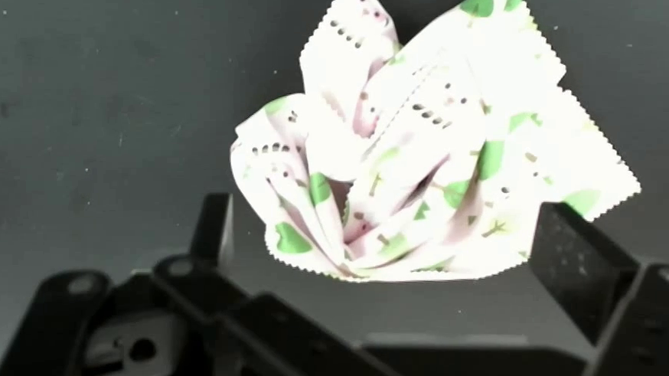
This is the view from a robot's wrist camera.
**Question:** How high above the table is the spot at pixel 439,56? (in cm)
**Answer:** 3.2

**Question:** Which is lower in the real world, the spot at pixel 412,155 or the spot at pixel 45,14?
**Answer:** spot at pixel 45,14

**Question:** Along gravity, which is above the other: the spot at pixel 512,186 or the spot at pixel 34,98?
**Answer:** spot at pixel 512,186

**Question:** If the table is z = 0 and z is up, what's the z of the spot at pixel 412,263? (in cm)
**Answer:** 5.6

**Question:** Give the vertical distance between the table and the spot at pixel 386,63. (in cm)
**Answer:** 3.2

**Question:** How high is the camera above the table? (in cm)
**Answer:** 24.9

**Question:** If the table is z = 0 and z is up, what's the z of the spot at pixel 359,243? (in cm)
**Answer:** 5.3

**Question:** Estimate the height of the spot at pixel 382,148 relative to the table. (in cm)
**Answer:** 4.4

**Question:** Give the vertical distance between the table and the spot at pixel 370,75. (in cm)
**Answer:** 3.3

